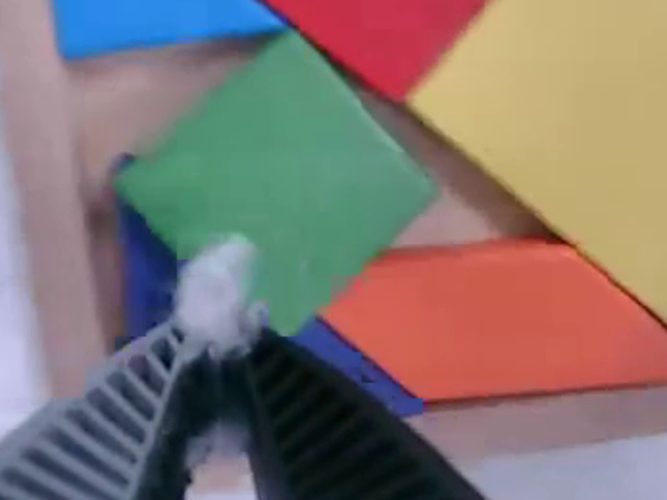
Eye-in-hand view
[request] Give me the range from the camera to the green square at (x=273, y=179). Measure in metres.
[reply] 0.137 metres.
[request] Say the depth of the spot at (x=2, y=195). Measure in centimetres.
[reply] 14.4 centimetres.
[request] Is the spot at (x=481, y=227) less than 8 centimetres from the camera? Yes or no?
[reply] No.
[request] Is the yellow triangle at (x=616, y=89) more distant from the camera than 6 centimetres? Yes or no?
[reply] Yes.
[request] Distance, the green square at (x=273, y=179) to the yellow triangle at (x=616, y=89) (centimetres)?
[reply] 5.5 centimetres.
